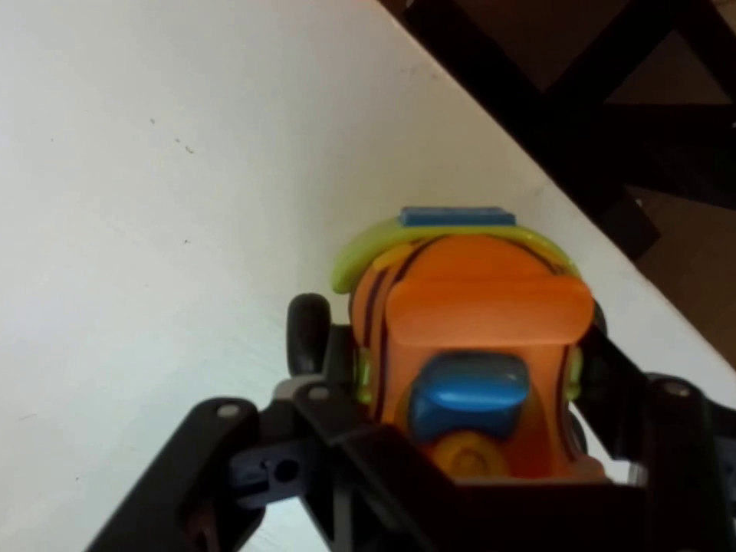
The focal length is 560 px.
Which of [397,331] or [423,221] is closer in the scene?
[397,331]

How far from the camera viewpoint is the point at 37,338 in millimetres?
210

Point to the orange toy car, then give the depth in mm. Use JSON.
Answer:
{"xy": [487, 307], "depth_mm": 133}

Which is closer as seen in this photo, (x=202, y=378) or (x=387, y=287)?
(x=387, y=287)

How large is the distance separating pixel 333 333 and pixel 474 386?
41mm

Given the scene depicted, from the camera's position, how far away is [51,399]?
21.7cm

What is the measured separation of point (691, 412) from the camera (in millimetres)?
111

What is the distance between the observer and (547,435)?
0.142 metres

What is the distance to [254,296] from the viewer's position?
21.3cm

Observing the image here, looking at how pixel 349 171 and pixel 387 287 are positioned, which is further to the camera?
pixel 349 171

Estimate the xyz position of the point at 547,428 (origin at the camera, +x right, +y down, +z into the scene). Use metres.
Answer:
(0.045, 0.039, 0.142)

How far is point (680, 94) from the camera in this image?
89.5cm

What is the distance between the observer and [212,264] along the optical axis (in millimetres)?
208

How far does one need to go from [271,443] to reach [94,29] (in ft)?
0.495

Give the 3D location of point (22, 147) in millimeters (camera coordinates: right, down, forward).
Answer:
(-118, -44, 191)

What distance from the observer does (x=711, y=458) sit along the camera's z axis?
93 mm

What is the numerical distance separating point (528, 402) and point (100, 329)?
0.158 m

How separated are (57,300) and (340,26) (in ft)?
0.464
